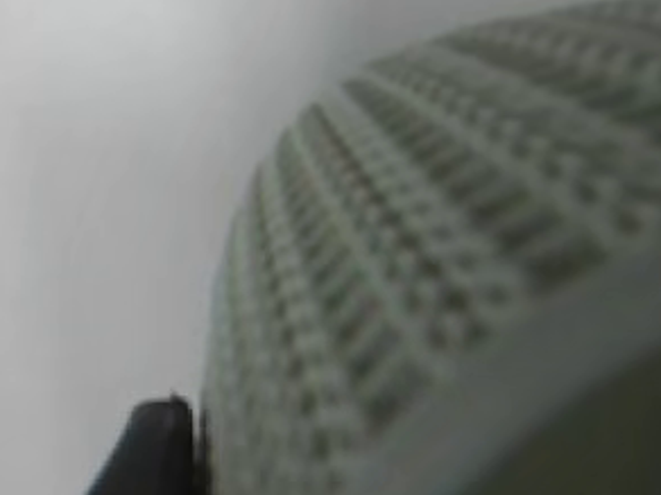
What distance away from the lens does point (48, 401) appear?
0.234 metres

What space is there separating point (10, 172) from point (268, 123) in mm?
54

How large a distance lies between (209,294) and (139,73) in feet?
0.156

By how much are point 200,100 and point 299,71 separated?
20 millimetres

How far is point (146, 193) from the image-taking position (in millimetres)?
222

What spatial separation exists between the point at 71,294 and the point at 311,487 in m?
0.155

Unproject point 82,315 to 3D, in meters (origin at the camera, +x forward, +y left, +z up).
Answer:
(0.229, 0.052, -0.014)

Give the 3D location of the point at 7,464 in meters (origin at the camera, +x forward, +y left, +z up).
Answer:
(0.238, 0.070, -0.048)

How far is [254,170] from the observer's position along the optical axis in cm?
21.6

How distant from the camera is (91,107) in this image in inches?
8.54

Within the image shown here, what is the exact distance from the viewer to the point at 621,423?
18.7cm

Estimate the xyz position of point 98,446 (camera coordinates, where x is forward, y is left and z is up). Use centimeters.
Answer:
(23.7, 5.0, -4.3)

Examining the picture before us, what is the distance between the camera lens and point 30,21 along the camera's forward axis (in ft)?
0.697

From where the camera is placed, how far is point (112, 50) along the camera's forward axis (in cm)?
21.4

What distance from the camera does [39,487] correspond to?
9.43 inches

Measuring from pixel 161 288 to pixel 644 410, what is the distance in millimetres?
94

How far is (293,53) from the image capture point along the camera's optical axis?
0.213m
